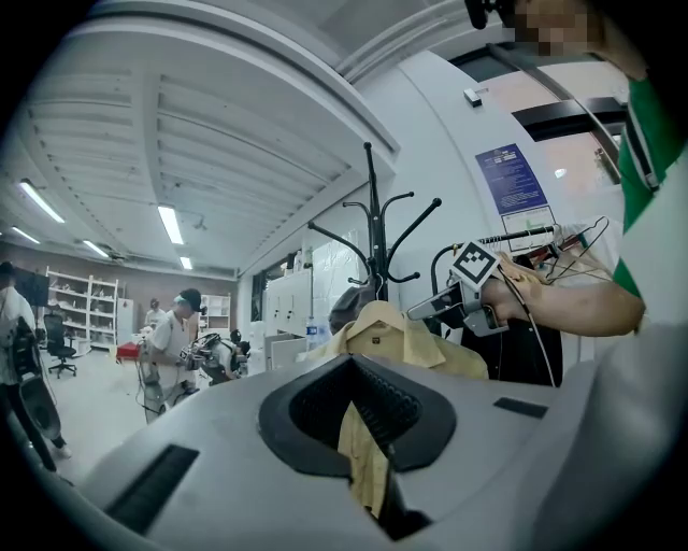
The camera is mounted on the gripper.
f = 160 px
Prompt: I want to know how far the jacket at (x=392, y=334) is from the camera. (in cm) A rough figure will do. Don't use digits.
Response: Thirty-five centimetres.

Prompt: Kindly provide the distance between the point at (x=276, y=269) and the jacket at (x=392, y=334). (in cm) A rough figure will do. Don't use digits.
Response: Three hundred thirty-six centimetres.

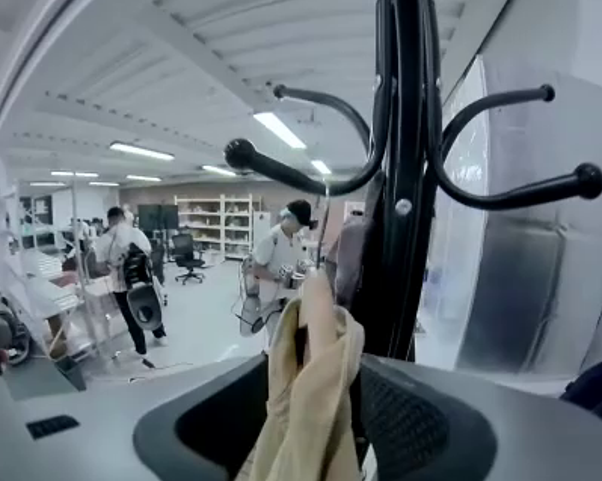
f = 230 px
Prompt: I want to know how far the point at (x=414, y=103) is from the camera. (in cm) A rough figure will do. Don't use digits.
Response: Fourteen centimetres.

Prompt: Kindly provide the distance between the point at (x=150, y=225) and the rack pole at (x=405, y=156). (in cm) A rough figure will do. Don't use digits.
Response: Five hundred eighty-four centimetres.

